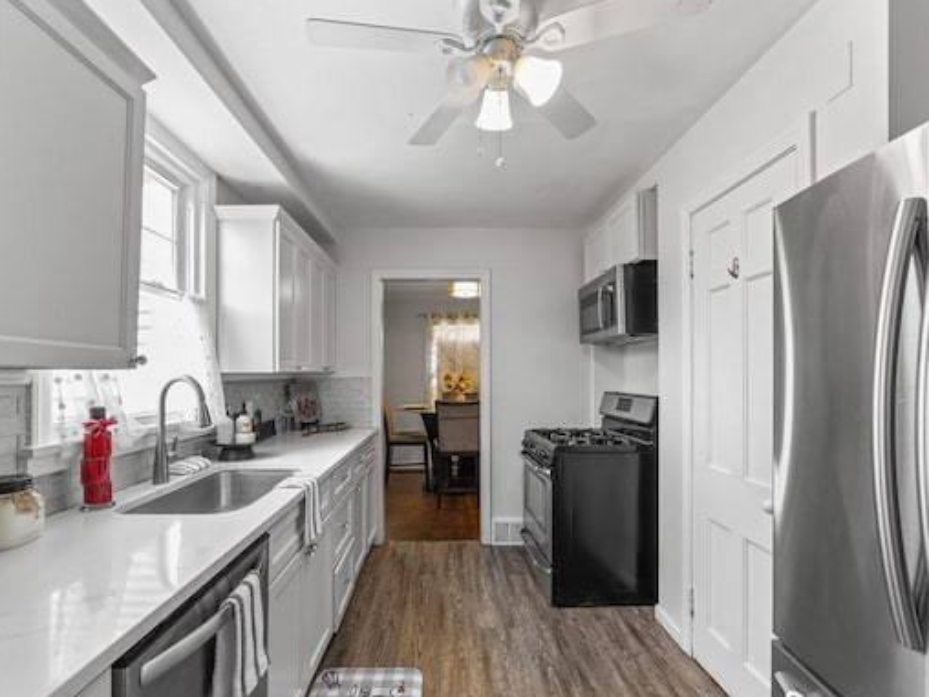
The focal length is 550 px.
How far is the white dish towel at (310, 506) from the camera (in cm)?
202.7
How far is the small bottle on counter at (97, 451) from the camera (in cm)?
167.1
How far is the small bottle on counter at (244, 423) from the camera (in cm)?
263.4
